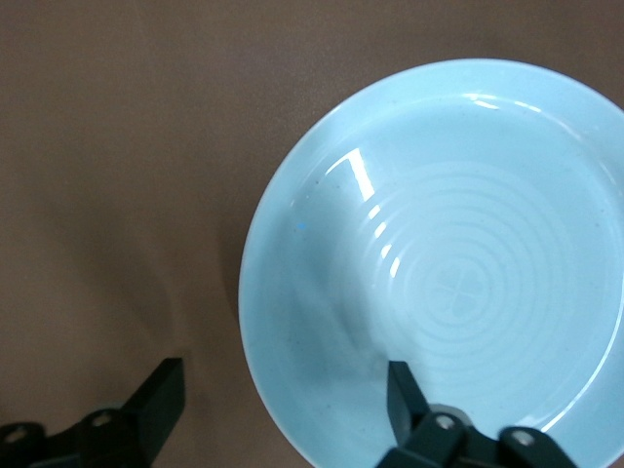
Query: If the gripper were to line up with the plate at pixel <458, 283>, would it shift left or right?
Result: Right
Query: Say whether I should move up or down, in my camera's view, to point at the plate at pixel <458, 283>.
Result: Up
